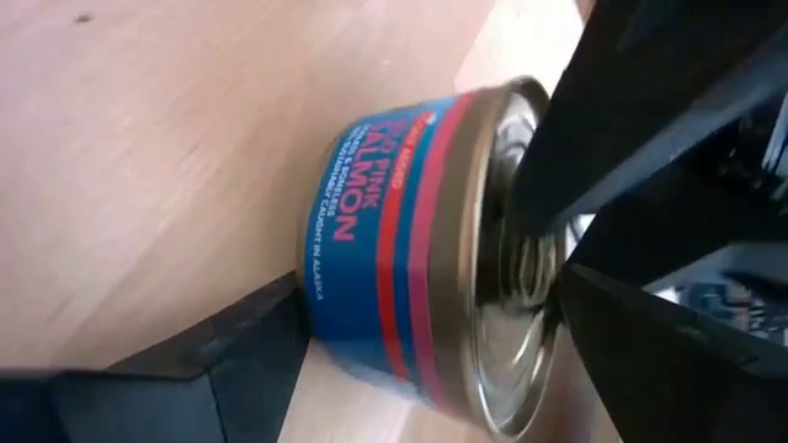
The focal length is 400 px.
Seen from my wrist camera, is the blue-and-red salmon can above or below my line, and how far, in mm? 23mm up
The blue-and-red salmon can is how far from the camera, in mm? around 78mm
In the left-right direction, how far is the blue-and-red salmon can from the fingers, in mm? 9mm left
